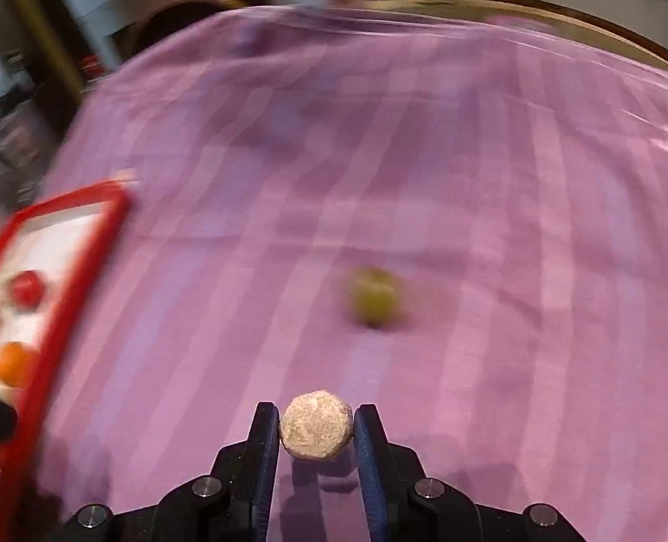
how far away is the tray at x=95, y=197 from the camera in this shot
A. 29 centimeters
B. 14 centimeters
A.

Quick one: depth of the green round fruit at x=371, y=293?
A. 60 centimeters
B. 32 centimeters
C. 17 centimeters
C.

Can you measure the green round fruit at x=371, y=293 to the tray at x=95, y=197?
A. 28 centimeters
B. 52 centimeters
A.

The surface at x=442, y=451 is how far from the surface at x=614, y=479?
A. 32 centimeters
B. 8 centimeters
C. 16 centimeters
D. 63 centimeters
B.

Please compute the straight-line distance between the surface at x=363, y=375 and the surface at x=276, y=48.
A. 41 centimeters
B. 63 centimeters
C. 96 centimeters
A.

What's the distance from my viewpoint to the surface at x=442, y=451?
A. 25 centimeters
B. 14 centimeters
B.

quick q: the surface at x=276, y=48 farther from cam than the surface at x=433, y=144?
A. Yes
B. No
A.

